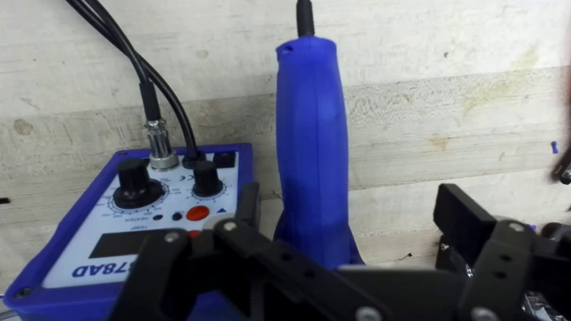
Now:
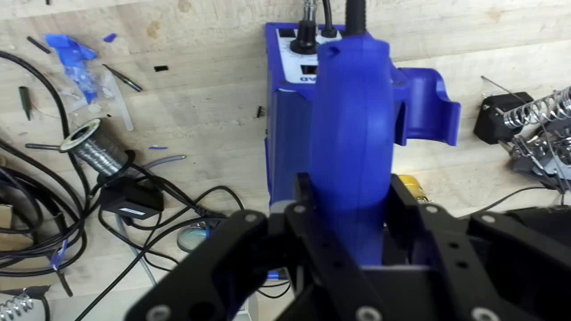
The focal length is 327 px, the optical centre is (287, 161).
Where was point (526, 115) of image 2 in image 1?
hidden
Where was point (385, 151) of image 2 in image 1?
moved
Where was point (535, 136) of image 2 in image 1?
hidden
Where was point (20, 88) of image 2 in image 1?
out of view
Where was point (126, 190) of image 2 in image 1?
out of view
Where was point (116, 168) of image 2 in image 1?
out of view
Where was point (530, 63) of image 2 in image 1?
[493, 194]
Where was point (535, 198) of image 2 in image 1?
out of view
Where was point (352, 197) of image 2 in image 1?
moved
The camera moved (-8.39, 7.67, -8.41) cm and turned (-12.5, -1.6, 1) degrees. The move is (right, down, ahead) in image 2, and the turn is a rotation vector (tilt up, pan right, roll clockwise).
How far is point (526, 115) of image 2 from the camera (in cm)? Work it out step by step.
Same point in image 1: hidden, so can't triangulate
Depth by eye ≈ 36.3 cm
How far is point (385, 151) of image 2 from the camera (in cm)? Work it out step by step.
Same point in image 1: it moved, so can't triangulate
Depth by eye ≈ 13.6 cm
